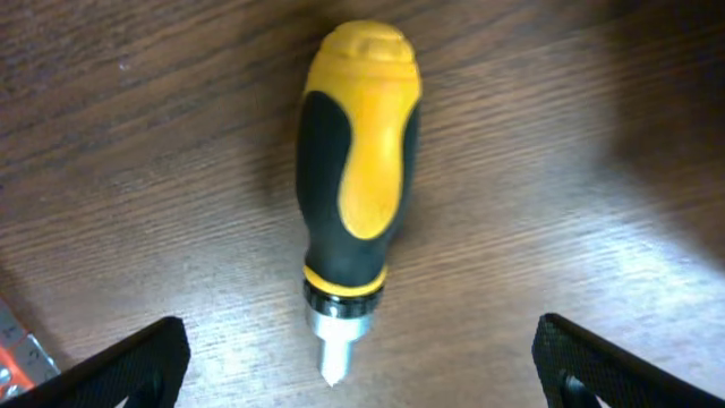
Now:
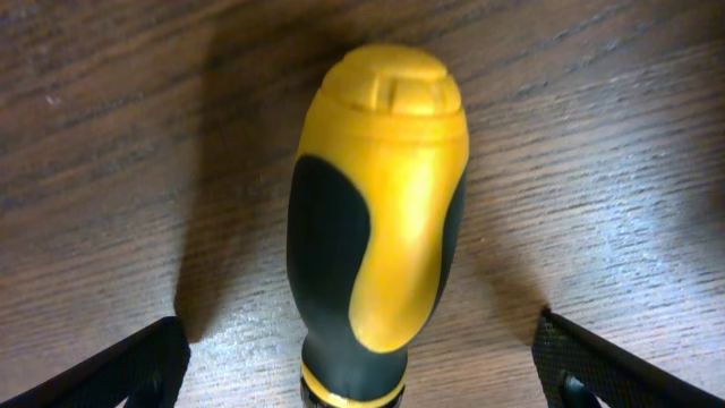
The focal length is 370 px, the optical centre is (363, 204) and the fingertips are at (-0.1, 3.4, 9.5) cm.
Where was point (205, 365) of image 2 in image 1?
[225, 288]
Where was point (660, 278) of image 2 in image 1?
[582, 209]
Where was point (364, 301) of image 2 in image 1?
[349, 195]
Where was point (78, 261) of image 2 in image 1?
[131, 196]
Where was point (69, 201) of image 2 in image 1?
[128, 146]
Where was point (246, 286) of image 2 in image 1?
[261, 217]
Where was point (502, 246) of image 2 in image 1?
[458, 182]
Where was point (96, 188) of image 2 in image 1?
[150, 135]
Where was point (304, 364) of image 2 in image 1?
[306, 266]
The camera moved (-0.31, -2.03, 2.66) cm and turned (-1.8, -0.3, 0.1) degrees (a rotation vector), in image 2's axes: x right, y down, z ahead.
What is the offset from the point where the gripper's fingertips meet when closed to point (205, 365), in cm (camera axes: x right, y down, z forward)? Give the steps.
Match in image 1: (225, 288)
Lens distortion: small
Corrected for the turn = (225, 288) rotated by (1.8, 0.3, -0.1) degrees = (228, 276)
Parallax in y = 276 - 365 = -89 px
Pixels from centre = 276 - 204 = 72 px
Depth = (focal length × move down - pixels from centre × move ahead) / parallax = (370 × (-2.03) - 72 × 2.66) / (-89) = (-751.1 - 191.52) / (-89) = -942.62 / (-89) = 10.6 cm
Right of the camera = (x - centre x) × depth / focal length = (205 - 363) × 10.6 / 370 = -4.5 cm
Down from the camera = (y - centre y) × depth / focal length = (365 - 204) × 10.6 / 370 = 4.6 cm
From the fingertips = (right, down, depth) - fingertips = (-4.5, 4.6, 10.6) - (-0.1, 3.4, 9.5) = (-4.4, 1.2, 1.1) cm
Would the fingertips close on that exact spot? maybe
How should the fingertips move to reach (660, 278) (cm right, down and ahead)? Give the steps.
Match in image 1: (582, 209)
Lens distortion: small
Corrected for the turn = (582, 209) rotated by (1.8, 0.3, -0.1) degrees = (585, 197)
Parallax in y = 197 - 278 = -81 px
Pixels from centre = 197 - 204 = -7 px
Depth = (focal length × move down - pixels from centre × move ahead) / parallax = (370 × (-2.03) - (-7) × 2.66) / (-81) = (-751.1 - (-18.62)) / (-81) = -732.48 / (-81) = 9.0 cm
Right of the camera = (x - centre x) × depth / focal length = (660 - 363) × 9.0 / 370 = 7.2 cm
Down from the camera = (y - centre y) × depth / focal length = (278 - 204) × 9.0 / 370 = 1.8 cm
From the fingertips = (right, down, depth) - fingertips = (7.2, 1.8, 9.0) - (-0.1, 3.4, 9.5) = (7.3, -1.6, -0.5) cm
Would the fingertips close on that exact spot? no
